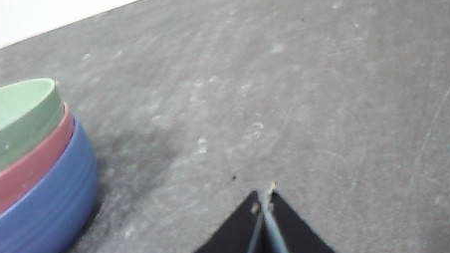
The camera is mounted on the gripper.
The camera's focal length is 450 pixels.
(1) is the green bowl at <13, 126> on the left or right of the robot's hand in this shot?
a. right b. left
Solution: b. left
(2) Is the gap between the gripper fingertips and the blue bowl at <33, 231> at most 10 cm, measured in a straight line?
a. No b. Yes
Solution: a. No
(3) In image coordinates, must the green bowl at <13, 126> move up or down to reach the blue bowl at <33, 231>?
a. up b. down
Solution: b. down
(4) If the camera-carrying gripper advances 8 cm, do the fingertips travel past the point even with the green bowl at <13, 126>?
a. Yes b. No
Solution: b. No
